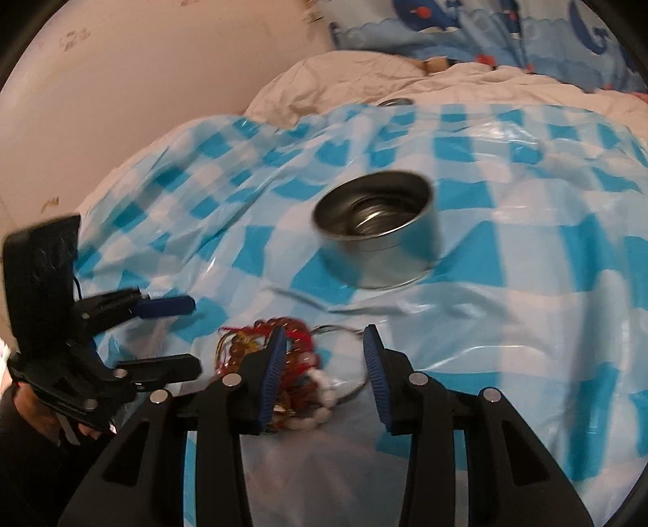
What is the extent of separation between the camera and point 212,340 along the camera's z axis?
0.196 metres

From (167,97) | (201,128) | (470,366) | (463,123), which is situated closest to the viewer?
(470,366)

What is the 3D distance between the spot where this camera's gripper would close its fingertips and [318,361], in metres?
0.037

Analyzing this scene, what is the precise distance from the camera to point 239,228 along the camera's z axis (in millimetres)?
306

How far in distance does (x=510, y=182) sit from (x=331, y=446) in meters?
0.285

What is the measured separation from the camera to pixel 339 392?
5.40 inches

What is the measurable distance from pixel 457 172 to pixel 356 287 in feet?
0.614

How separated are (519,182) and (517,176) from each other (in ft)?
0.157

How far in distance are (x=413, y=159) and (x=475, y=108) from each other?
32.4 cm

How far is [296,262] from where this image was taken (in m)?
0.225

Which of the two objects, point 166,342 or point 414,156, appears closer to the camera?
point 166,342

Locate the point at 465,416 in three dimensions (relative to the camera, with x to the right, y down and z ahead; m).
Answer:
(0.047, 0.048, 0.063)

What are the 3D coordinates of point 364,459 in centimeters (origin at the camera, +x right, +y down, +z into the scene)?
(1.9, 9.2, 9.7)

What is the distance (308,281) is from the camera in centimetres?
20.8

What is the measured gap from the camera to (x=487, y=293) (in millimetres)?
124

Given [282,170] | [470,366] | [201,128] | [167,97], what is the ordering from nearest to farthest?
[470,366] → [282,170] → [201,128] → [167,97]

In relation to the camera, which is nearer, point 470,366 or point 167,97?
point 470,366

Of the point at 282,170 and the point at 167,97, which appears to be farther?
the point at 167,97

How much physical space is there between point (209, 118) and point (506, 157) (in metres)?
0.538

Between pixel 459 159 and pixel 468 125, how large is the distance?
0.544 ft

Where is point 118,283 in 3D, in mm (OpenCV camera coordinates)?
(-327, 19, 292)

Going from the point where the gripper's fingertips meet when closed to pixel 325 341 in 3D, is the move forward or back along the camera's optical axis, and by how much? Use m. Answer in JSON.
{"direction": "forward", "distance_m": 0.042}

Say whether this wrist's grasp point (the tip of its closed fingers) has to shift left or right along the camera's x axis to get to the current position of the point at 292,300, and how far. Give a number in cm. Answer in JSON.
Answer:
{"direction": "left", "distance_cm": 2.9}

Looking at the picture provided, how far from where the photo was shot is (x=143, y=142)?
1.937ft

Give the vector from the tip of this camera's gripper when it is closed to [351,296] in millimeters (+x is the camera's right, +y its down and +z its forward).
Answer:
(19, -19, 57)

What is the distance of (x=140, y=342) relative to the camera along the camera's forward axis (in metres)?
0.222

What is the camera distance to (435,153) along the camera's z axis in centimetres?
27.4
